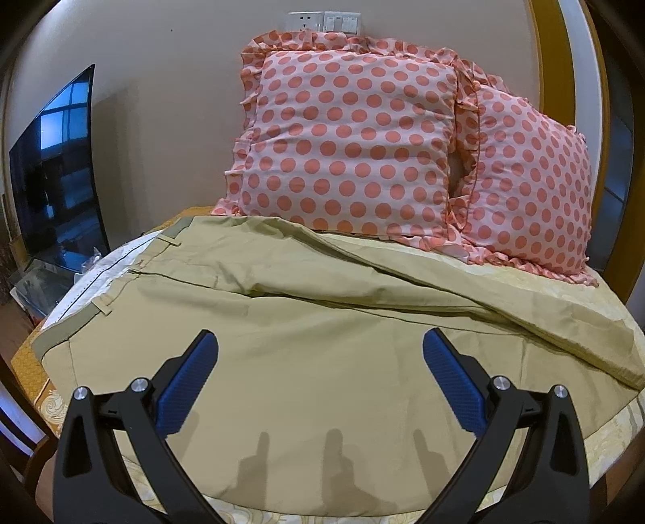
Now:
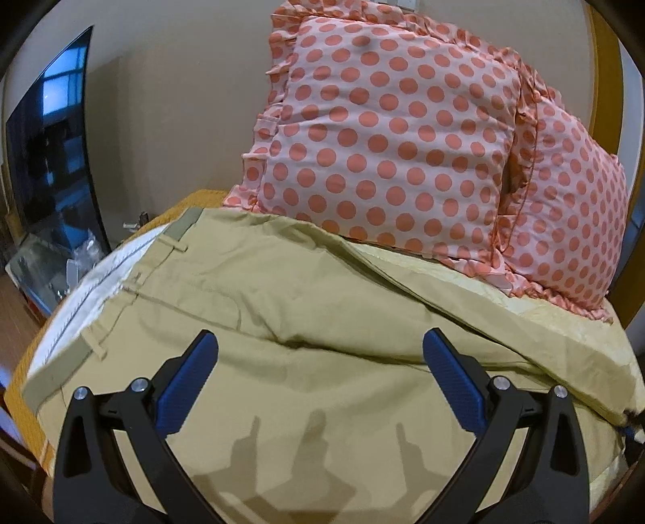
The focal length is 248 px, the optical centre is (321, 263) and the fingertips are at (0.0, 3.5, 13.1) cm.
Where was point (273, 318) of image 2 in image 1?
[241, 276]
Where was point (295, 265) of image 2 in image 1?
[265, 248]
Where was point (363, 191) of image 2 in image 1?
[320, 188]
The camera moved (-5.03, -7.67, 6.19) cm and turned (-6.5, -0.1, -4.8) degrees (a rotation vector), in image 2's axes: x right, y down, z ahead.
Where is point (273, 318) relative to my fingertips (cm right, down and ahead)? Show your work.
Match in image 1: (241, 276)
Lens distortion: small
Corrected for the turn = (241, 276) rotated by (6.5, 0.1, 4.8) degrees = (242, 241)
Shift in y = 241 - 318 = -77 px
Pixels from centre = 241 - 263 = -22 px
Depth = (focal length * move down - pixels from centre * move ahead) / shift = (248 * (-7.67) - (-22) * 6.19) / (-77) = (-1902.16 - (-136.18)) / (-77) = -1765.98 / (-77) = 22.9 cm
Right of the camera: about -4.6 cm
Down from the camera: about 5.2 cm
From the fingertips = (right, down, depth) - fingertips = (-4.6, 5.2, 22.9) - (0.0, 3.5, 13.1) = (-4.6, 1.7, 9.8) cm
Between the fingers? no
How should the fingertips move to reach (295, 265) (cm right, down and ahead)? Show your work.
Match in image 1: (265, 248)
Lens distortion: small
Corrected for the turn = (265, 248) rotated by (6.5, 0.1, 4.8) degrees = (267, 215)
Shift in y = 215 - 265 = -50 px
Pixels from centre = 215 - 263 = -48 px
Depth = (focal length * move down - pixels from centre * move ahead) / shift = (248 * (-7.67) - (-48) * 6.19) / (-50) = (-1902.16 - (-297.12)) / (-50) = -1605.04 / (-50) = 32.1 cm
Right of the camera = (x - centre x) * depth / focal length = (295 - 321) * 32.1 / 248 = -3.4 cm
Down from the camera = (y - centre y) * depth / focal length = (265 - 263) * 32.1 / 248 = 0.3 cm
From the fingertips = (right, down, depth) - fingertips = (-3.4, 0.3, 32.1) - (0.0, 3.5, 13.1) = (-3.4, -3.2, 19.0) cm
Between the fingers? no
